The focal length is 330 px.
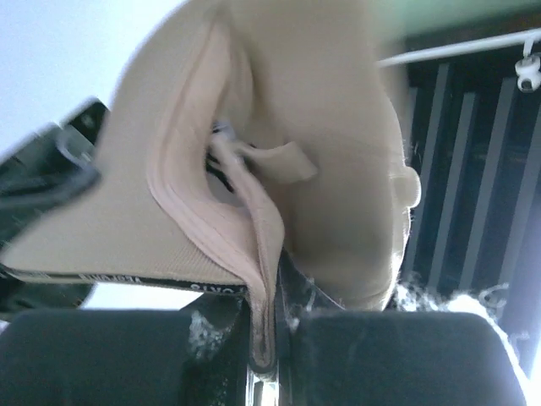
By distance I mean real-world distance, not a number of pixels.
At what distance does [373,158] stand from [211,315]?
0.09 m

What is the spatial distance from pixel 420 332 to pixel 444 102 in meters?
1.55

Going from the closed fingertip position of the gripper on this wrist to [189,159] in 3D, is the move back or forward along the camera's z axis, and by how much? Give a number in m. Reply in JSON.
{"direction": "back", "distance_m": 0.036}

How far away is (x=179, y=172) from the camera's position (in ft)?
0.36

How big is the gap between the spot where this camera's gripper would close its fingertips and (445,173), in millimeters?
1459

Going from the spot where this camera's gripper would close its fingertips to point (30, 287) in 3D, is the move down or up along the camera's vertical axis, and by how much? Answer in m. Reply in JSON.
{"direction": "down", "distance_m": 0.048}

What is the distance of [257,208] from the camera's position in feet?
0.35

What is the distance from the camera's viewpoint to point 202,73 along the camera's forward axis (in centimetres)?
12.3

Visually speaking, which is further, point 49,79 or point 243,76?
point 49,79

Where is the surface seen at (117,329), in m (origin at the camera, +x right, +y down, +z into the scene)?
(-0.016, 0.012, 0.033)

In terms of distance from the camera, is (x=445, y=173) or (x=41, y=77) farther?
(x=445, y=173)

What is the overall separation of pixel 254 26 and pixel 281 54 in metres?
0.01

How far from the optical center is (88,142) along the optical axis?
26.4cm

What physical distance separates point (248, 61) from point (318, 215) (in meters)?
0.07

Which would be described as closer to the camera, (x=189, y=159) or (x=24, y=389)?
(x=24, y=389)

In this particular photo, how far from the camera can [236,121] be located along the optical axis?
133 millimetres

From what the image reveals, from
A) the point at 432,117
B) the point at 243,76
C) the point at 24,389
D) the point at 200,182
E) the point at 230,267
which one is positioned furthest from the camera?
the point at 432,117

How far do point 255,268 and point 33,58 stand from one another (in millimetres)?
631

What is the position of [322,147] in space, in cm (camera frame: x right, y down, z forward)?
(2.0, -2.4, 12.9)

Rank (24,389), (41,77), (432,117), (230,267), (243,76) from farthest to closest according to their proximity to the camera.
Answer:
(432,117)
(41,77)
(243,76)
(230,267)
(24,389)

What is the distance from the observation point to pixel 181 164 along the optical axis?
0.11 meters

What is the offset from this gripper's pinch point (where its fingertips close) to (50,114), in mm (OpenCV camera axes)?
(-370, -175, 397)

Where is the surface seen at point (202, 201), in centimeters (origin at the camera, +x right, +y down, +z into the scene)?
(-2.2, -0.2, 10.5)

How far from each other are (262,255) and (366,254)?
65 millimetres

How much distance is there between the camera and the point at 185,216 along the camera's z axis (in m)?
0.10

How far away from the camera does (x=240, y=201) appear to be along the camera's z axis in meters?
0.11

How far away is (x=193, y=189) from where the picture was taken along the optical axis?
0.353 ft
